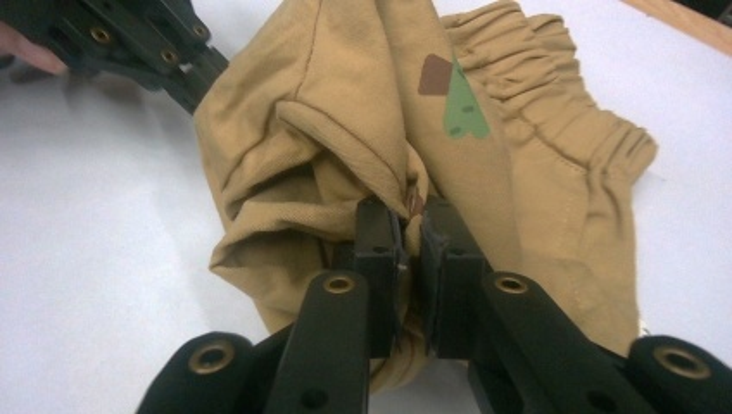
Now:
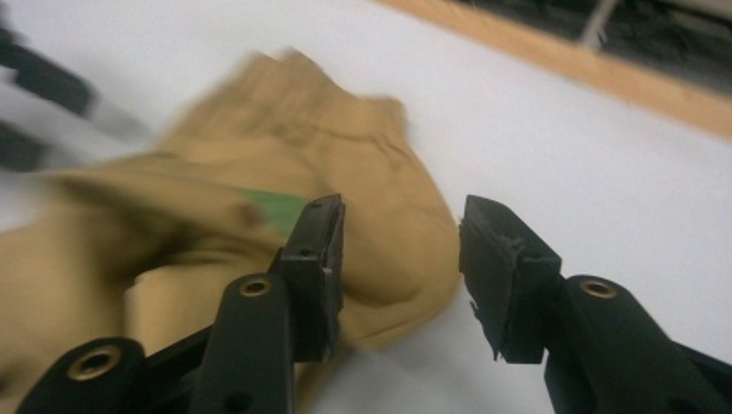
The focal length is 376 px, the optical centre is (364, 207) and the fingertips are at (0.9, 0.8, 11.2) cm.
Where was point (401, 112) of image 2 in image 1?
[649, 158]
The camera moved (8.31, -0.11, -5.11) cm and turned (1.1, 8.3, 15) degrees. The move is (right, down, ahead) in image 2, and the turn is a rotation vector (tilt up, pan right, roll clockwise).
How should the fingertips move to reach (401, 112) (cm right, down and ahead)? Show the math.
Same point in image 1: (649, 158)
Lens distortion: small
With the camera's turn undone = (649, 158) rotated by (-1.1, -8.3, -15) degrees = (552, 110)
Disparity in x = 552 - 401 = 151 px
Pixels from centre = 552 - 364 = 188 px
Depth = (focal length × move right - pixels from centre × move ahead) / disparity = (376 × 8.31 - 188 × (-5.11)) / 151 = (3124.56 - (-960.68)) / 151 = 4085.24 / 151 = 27.1 cm
Right of the camera = (x - centre x) × depth / focal length = (401 - 364) × 27.1 / 376 = 2.7 cm
Down from the camera = (y - centre y) × depth / focal length = (112 - 207) × 27.1 / 376 = -6.8 cm
Offset = (right, down, depth) - fingertips = (2.7, -6.8, 27.1) - (0.9, 0.8, 11.2) = (1.8, -7.6, 15.9) cm
Between the fingers? no
